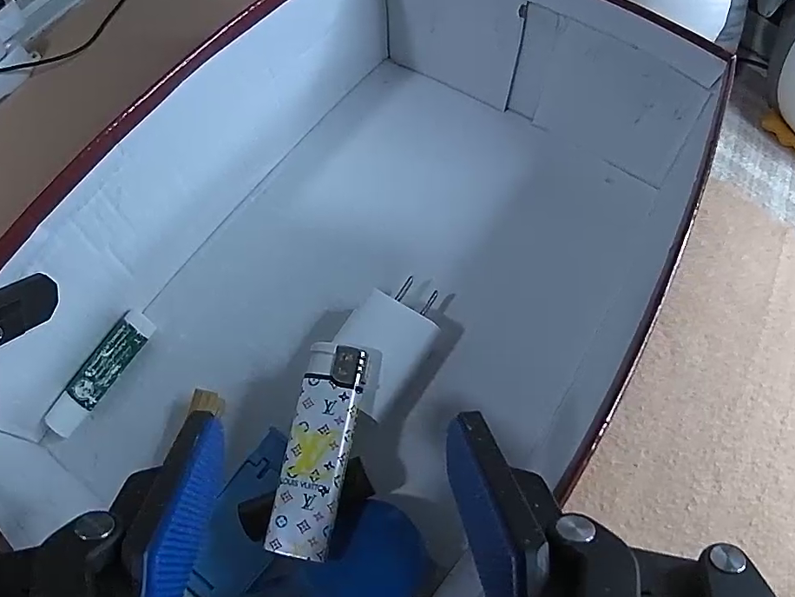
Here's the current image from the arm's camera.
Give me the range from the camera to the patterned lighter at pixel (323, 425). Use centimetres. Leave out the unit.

19

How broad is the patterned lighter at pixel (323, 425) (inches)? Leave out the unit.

1

